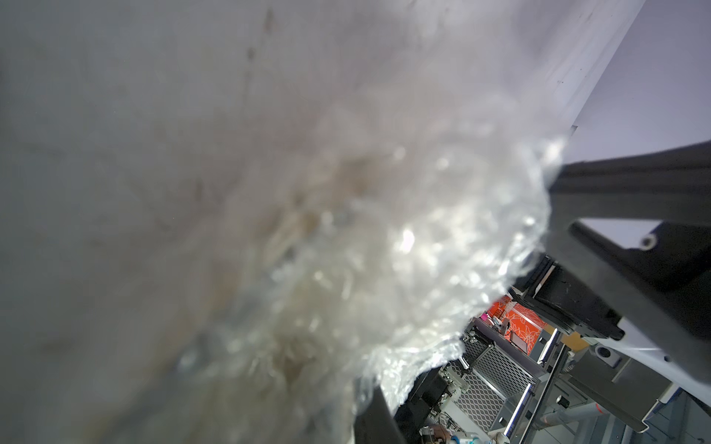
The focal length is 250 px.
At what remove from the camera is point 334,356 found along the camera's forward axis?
72 mm

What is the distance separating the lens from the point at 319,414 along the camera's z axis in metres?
0.06

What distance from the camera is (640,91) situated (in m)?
0.41

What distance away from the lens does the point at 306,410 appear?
0.07 m

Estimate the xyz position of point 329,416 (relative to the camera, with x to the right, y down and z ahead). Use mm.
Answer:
(-6, 47, 63)

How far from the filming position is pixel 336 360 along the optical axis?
0.07 meters

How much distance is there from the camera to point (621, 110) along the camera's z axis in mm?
439

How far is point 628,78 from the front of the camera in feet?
1.34

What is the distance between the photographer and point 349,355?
0.243 feet

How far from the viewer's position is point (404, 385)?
0.10 metres
